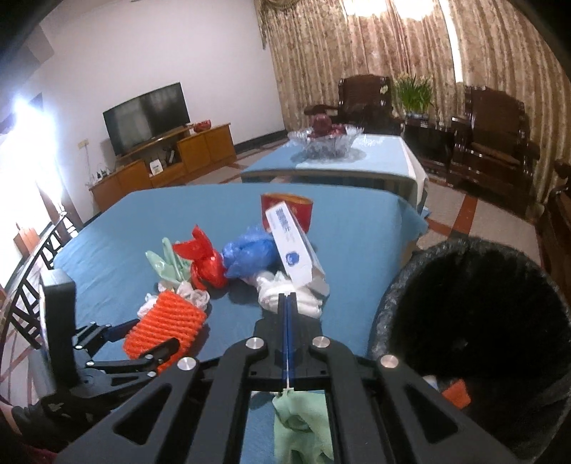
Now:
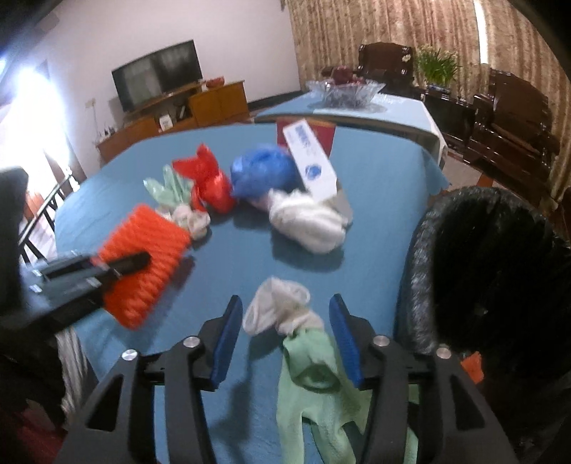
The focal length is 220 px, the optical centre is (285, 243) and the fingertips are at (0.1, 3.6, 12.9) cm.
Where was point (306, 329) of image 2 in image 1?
[288, 390]
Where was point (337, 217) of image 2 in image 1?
[313, 300]
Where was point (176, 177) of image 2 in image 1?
[176, 255]
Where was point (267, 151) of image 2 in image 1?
[253, 240]
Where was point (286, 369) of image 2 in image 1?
[277, 417]
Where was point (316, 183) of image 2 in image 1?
[295, 270]
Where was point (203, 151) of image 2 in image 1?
[198, 234]
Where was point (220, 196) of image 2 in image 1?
[215, 275]
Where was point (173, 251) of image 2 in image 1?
[191, 331]
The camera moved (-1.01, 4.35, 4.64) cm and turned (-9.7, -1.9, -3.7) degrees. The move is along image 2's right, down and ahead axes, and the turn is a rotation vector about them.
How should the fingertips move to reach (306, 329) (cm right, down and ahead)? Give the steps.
Match in image 1: (288, 390)
Lens distortion: too large to triangulate
Depth ≈ 13.8 cm
Right of the camera ≈ 1.4 cm
Down from the camera ≈ 5.8 cm
Offset = (right, down, depth) - fingertips = (1.4, 5.8, 13.8) - (0.1, 3.6, 12.9) = (1.3, 2.2, 0.9) cm
If I closed now, would that point be between the fingertips? no
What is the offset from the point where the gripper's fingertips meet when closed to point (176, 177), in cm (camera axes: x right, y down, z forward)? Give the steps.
Match in image 1: (176, 255)
Lens distortion: too large to triangulate
Depth ≈ 27.0 cm
Right of the camera ≈ -15.2 cm
Down from the camera ≈ -9.2 cm
Offset = (right, down, depth) - fingertips = (-15.2, -9.2, 27.0) - (0.1, 3.6, 12.9) = (-15.3, -12.8, 14.1) cm
If I closed now, would that point be between the fingertips? no
